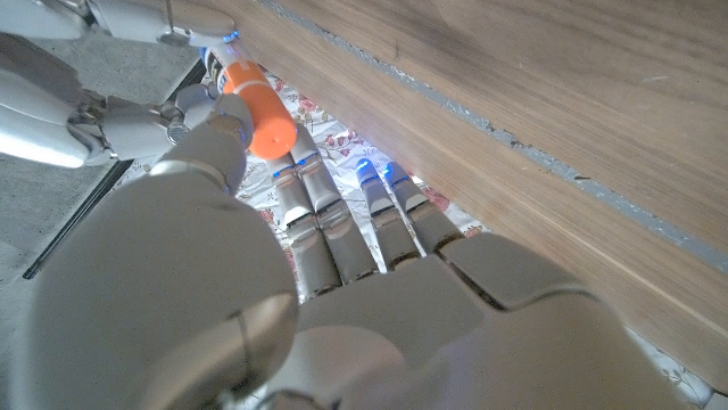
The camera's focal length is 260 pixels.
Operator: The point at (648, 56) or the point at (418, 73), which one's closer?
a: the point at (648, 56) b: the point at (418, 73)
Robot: a
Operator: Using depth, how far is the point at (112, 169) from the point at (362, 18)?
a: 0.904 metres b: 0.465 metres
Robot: a
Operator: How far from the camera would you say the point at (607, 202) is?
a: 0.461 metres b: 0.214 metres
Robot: b
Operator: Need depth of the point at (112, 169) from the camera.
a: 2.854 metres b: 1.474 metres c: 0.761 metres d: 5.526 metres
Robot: c
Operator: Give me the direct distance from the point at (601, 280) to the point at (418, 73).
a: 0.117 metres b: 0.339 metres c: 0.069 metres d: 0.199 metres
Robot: b
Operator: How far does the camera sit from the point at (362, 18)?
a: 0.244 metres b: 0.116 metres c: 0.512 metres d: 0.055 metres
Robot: a
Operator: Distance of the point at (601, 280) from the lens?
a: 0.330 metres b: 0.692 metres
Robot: a
